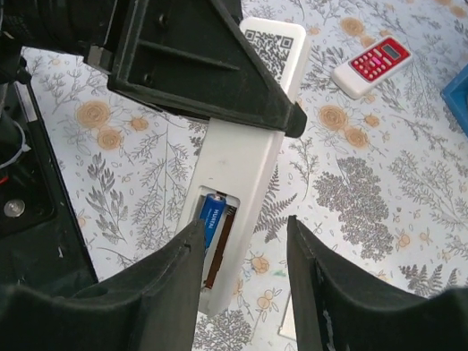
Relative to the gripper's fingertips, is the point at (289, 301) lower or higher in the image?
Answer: lower
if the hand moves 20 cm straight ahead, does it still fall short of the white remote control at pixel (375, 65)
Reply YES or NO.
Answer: YES
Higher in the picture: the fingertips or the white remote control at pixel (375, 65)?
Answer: the white remote control at pixel (375, 65)
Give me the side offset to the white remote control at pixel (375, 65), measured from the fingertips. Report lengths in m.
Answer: 0.178 m right
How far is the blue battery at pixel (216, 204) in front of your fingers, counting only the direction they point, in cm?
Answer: approximately 2.1 cm
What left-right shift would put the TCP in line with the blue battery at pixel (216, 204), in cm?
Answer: 1.5 cm left
